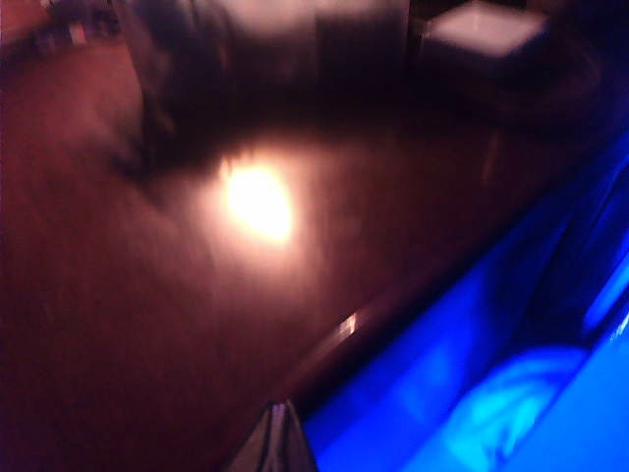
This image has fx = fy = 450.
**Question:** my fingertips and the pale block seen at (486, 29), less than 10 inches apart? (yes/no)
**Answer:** No.

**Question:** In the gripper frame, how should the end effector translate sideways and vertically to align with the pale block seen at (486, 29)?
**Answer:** 5.5 inches right, then 1.2 inches up.

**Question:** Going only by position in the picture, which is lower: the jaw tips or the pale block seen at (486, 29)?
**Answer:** The jaw tips.

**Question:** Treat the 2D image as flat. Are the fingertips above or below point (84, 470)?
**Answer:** Above.

